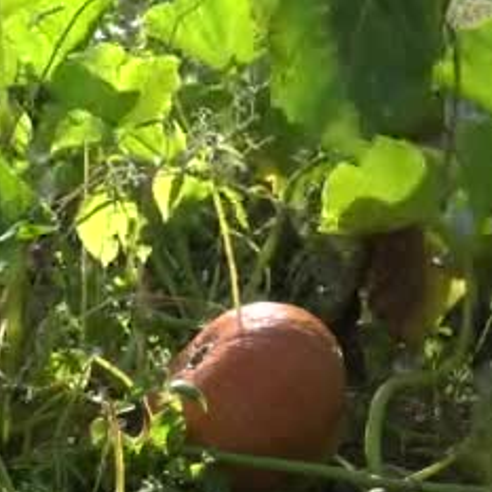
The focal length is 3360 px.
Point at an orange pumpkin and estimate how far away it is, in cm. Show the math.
Pixel: (265, 389)
Edge pixels: (256, 303), (273, 490)
Apparent size = sqrt((273 - 256)^2 + (490 - 303)^2) = 188 px
Real size: about 18.8 cm
Distance from the camera = focal length * real size / apparent size = 3360 * 18.8 / 188 = 336.0 cm
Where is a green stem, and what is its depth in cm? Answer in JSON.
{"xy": [355, 476], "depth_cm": 325.1}
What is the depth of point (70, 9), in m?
3.56
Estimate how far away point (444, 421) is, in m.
3.52
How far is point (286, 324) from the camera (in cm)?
338.8
